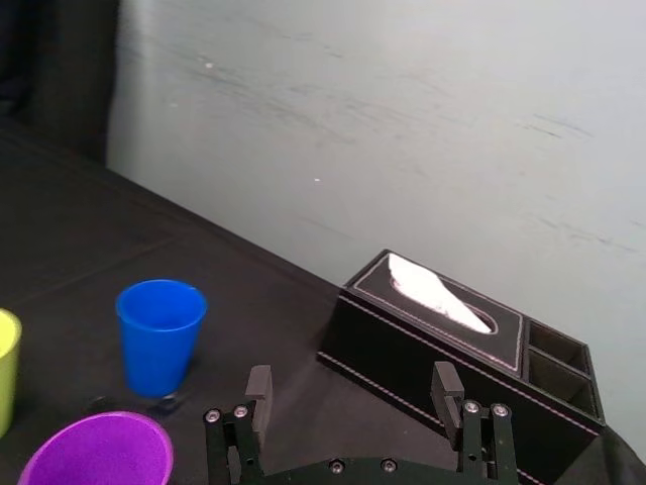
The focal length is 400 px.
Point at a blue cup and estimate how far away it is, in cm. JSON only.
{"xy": [159, 312], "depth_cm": 34.2}
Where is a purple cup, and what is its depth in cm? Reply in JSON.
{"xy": [119, 447], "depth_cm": 22.7}
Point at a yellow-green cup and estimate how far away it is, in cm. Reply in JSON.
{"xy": [10, 323], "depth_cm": 25.2}
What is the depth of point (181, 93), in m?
0.902
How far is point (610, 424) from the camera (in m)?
0.693
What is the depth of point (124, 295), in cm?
30.6
